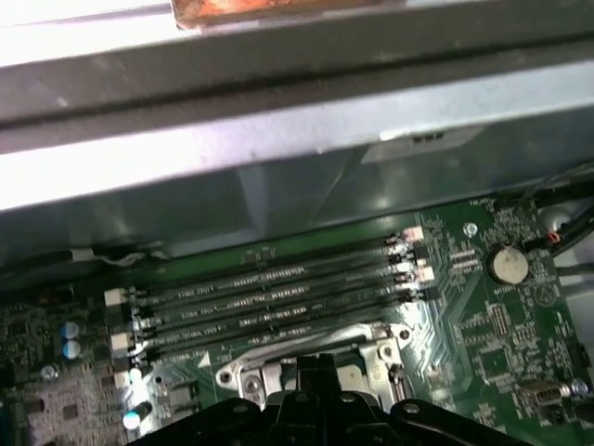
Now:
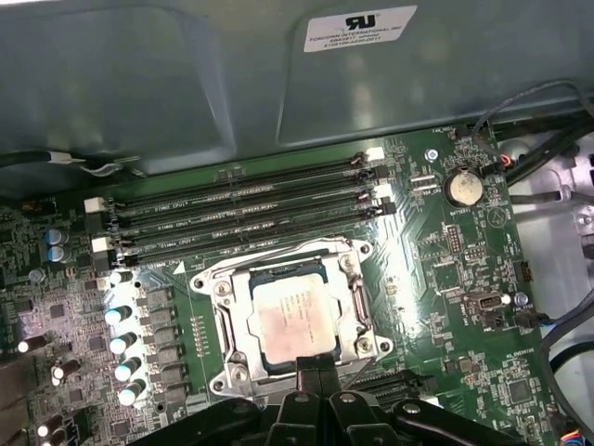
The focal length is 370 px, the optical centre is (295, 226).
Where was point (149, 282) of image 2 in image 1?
[172, 376]
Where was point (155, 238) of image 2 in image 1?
[178, 328]
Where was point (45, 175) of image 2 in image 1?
[64, 268]
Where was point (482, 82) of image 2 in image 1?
[532, 164]
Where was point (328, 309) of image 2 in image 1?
hidden
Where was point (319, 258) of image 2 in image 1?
[356, 347]
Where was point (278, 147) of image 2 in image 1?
[310, 226]
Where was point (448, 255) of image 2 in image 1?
[495, 338]
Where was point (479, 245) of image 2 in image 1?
[528, 326]
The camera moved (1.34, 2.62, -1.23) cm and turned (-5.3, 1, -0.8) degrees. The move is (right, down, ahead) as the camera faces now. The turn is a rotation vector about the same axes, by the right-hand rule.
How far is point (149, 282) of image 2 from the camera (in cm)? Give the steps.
Same point in image 1: (172, 376)
Lens distortion: small
With the camera's turn undone = (172, 376) rotated by (5.3, -1, 0.8) degrees = (167, 337)
Shift in y = 337 - 282 = 55 px
Pixels from centre = 337 - 226 = 111 px
Depth = (focal length * move down - pixels from centre * move ahead) / shift = (370 * 2.62 - 111 * (-1.23)) / 55 = (969.4 - (-136.53)) / 55 = 1105.93 / 55 = 20.1 cm
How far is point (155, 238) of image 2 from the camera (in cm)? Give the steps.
Same point in image 1: (178, 328)
Lens distortion: small
With the camera's turn undone = (178, 328) rotated by (5.3, -1, 0.8) degrees = (172, 291)
Shift in y = 291 - 238 = 53 px
Pixels from centre = 291 - 226 = 65 px
Depth = (focal length * move down - pixels from centre * move ahead) / shift = (370 * 2.62 - 65 * (-1.23)) / 53 = (969.4 - (-79.95)) / 53 = 1049.35 / 53 = 19.8 cm
